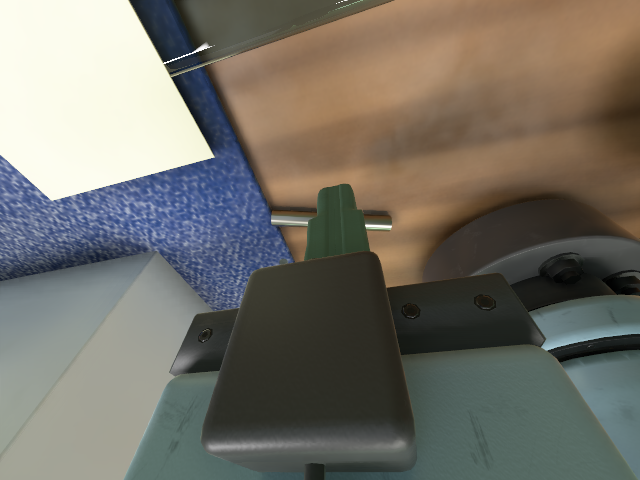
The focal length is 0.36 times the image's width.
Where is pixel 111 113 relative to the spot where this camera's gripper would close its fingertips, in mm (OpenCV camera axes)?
(-135, -53, -8)

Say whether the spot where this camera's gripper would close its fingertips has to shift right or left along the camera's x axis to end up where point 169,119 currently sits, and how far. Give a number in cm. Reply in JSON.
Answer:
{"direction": "left", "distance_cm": 10.1}

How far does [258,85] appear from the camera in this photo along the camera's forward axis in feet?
0.515

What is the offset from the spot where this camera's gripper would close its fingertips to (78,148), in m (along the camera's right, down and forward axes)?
(-0.169, -0.038, 0.007)

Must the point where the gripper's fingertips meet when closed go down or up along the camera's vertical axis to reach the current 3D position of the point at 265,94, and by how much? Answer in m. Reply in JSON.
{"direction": "up", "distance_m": 0.071}

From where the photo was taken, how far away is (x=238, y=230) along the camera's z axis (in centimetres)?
22.4

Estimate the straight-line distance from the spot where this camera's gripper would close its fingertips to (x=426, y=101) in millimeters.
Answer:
87

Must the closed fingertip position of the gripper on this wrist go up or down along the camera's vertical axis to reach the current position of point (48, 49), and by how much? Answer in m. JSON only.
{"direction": "up", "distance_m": 0.076}

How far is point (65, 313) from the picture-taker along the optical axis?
0.675 feet

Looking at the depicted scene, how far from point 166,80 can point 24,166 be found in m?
0.130

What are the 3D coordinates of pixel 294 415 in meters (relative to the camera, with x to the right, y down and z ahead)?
(-0.004, 0.025, 0.035)

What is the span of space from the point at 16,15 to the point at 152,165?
8.2 cm

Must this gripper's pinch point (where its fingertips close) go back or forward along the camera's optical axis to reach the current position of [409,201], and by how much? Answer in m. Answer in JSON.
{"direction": "forward", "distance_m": 0.052}

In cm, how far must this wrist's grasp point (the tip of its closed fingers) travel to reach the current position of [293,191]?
6.2

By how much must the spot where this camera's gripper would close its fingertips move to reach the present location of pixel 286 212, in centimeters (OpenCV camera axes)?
(-4.0, -0.1, 5.4)

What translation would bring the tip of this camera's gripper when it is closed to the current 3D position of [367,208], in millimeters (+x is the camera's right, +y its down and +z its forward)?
(29, -5, 58)

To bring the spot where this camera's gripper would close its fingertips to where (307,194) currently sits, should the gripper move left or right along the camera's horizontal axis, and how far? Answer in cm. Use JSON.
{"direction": "left", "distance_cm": 2.2}

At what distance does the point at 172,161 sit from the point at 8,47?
8.6 cm

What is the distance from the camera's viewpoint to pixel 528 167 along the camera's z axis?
0.186 metres

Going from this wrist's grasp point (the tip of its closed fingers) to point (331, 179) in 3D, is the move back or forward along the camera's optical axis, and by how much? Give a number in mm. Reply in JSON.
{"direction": "forward", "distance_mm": 41}
